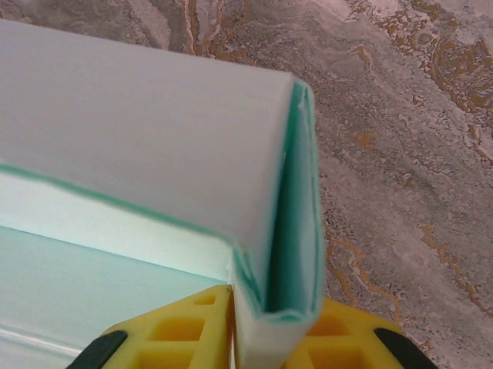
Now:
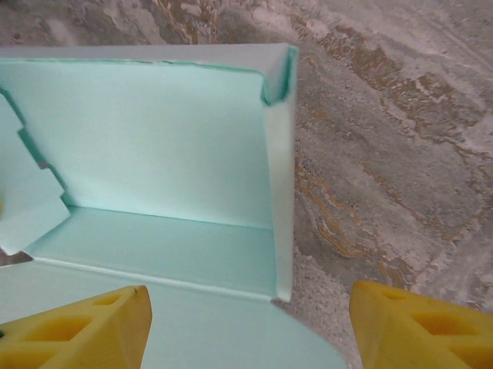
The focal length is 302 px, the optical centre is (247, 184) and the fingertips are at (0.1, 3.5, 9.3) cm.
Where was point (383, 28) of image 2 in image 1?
[491, 10]
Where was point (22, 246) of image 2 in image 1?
out of view
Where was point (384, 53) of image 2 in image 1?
[488, 51]
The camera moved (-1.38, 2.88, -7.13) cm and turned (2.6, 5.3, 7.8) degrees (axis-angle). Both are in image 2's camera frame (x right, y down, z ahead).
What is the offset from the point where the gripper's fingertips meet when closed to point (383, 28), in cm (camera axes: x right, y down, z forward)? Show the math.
Same point in image 1: (491, 10)
Lens distortion: small
Without the rotation = (491, 10) rotated by (-2.6, -5.3, -7.8) degrees = (421, 11)
Parallax in x = 421 − 383 = 38 px
Pixels from centre = 421 − 247 = 174 px
Depth = (focal length × move right − pixels from centre × move ahead) / parallax = (302 × (-1.38) − 174 × (-7.13)) / 38 = (-416.76 − (-1240.62)) / 38 = 823.86 / 38 = 21.7 cm
Right of the camera ≈ 9.9 cm
Down from the camera ≈ -11.4 cm
From the fingertips = (right, down, depth) − fingertips = (9.9, -11.4, 21.7) − (0.1, 3.5, 9.3) = (9.8, -14.9, 12.4) cm
Would closing now pinch that exact spot? no
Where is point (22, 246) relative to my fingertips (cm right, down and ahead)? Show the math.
Same point in image 1: out of view, so can't triangulate
Depth by eye ≈ 16.8 cm
Right of the camera ≈ -12.7 cm
Down from the camera ≈ 3.5 cm
From the fingertips = (right, down, depth) − fingertips = (-12.7, 3.5, 16.8) − (0.1, 3.5, 9.3) = (-12.8, 0.0, 7.5) cm
Would closing now pinch that exact spot? no
